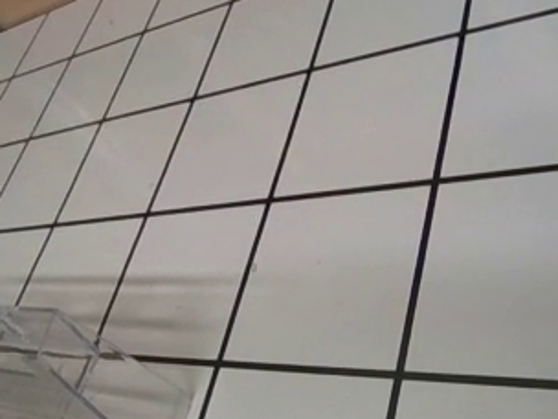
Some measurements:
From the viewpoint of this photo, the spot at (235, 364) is 36 centimetres away.
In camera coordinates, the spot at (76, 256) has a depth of 49 centimetres.
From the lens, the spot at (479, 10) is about 41 centimetres away.
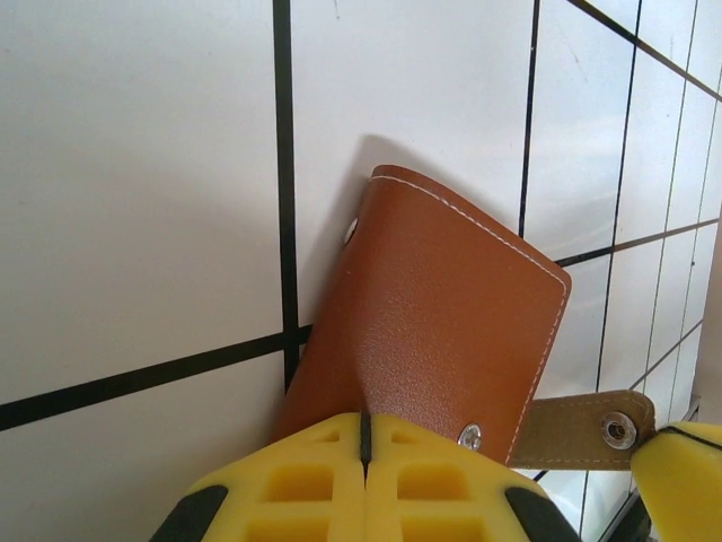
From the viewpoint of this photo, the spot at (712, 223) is 40 centimetres away.
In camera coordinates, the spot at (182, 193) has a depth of 8 centimetres.
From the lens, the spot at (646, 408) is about 12 centimetres away.
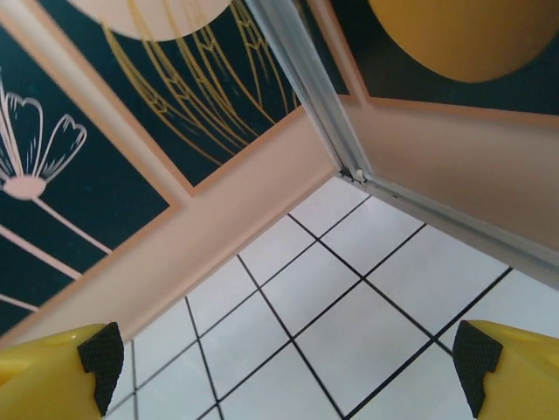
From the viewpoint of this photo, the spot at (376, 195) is 47 centimetres away.
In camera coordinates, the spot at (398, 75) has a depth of 37 centimetres.
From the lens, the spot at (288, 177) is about 56 centimetres away.
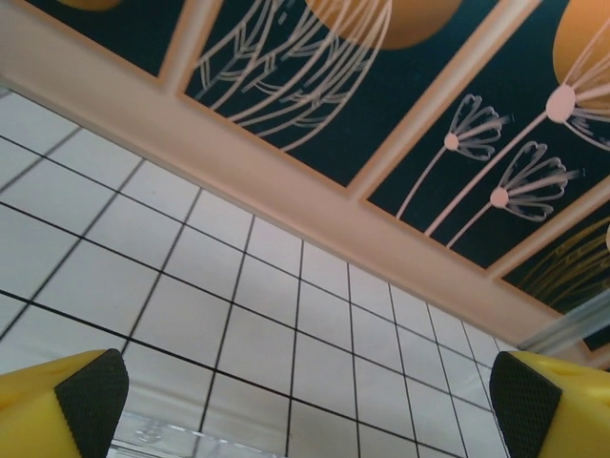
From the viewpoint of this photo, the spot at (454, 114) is 57 centimetres away.
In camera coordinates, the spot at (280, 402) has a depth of 44 centimetres.
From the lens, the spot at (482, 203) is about 67 centimetres away.
